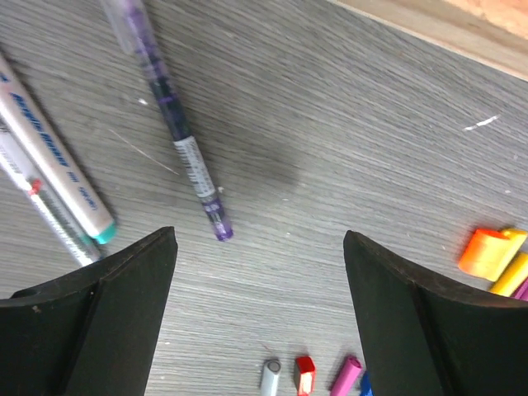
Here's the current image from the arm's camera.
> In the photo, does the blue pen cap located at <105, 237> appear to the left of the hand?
Yep.
